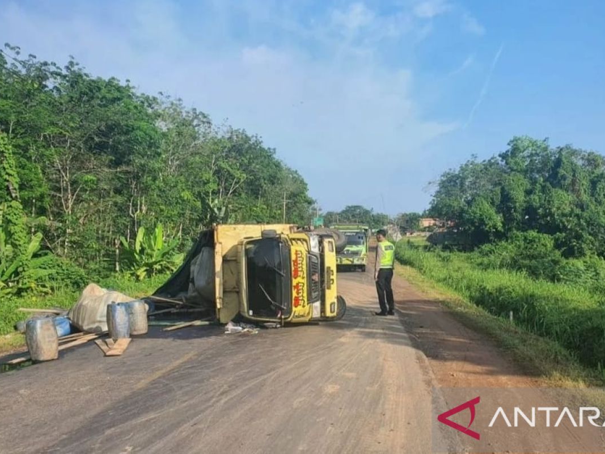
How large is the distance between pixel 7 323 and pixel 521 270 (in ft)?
67.8

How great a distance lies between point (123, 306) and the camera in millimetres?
8588

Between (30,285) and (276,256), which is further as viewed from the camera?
(30,285)

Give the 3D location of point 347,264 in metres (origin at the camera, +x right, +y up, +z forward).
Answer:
(2.25, -1.84, 24.24)

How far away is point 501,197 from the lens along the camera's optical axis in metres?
37.6

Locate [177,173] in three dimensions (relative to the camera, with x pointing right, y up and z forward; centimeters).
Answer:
(-592, 255, 2356)

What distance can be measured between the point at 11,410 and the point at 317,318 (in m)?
4.88

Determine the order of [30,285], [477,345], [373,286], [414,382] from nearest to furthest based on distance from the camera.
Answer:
[414,382]
[477,345]
[30,285]
[373,286]

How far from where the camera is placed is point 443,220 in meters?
44.9

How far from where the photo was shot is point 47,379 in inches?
251

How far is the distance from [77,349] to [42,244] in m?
8.99

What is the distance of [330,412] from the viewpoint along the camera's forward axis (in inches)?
189

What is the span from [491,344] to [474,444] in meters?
4.10

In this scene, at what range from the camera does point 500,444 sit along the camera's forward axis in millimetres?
4093

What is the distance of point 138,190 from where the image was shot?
729 inches

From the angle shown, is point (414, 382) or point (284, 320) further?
point (284, 320)

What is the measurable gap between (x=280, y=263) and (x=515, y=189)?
33.0 metres

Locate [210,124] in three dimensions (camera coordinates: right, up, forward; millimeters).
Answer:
(-5295, 5872, 28390)

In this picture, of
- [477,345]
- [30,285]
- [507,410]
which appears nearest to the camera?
[507,410]

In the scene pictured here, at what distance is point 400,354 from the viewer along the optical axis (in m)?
7.11

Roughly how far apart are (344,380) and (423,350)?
2181 mm

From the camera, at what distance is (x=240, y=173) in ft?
100

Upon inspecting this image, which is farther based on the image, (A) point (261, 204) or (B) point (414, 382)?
(A) point (261, 204)
